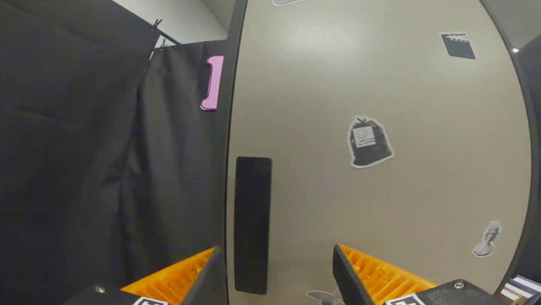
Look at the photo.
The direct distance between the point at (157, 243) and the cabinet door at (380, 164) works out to 94.8 cm.
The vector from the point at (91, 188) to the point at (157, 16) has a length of 131.0 cm.
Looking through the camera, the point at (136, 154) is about 91.9 cm away.
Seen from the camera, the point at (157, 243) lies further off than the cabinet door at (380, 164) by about 63.9 cm.
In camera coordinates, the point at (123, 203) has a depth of 86.0 cm.
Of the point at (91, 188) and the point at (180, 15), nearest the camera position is the point at (91, 188).
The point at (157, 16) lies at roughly 124.9 cm from the camera.
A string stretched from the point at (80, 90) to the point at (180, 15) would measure 125.7 cm.
